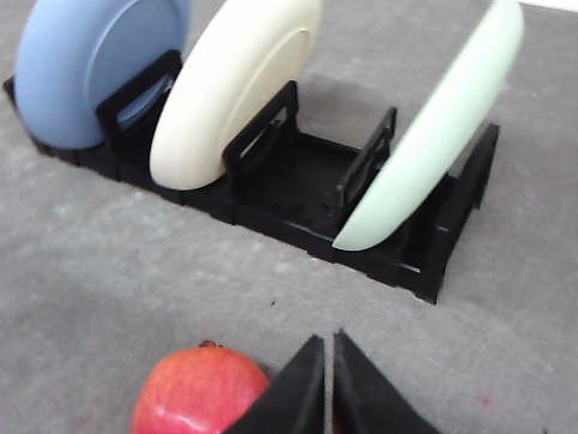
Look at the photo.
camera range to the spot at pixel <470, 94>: 10.7in
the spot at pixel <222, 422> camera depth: 10.6in
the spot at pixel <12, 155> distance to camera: 21.1in
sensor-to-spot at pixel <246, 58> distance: 13.1in
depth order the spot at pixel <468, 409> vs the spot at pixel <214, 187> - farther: the spot at pixel <214, 187>
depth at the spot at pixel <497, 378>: 13.4in
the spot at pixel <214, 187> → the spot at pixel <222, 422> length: 8.9in
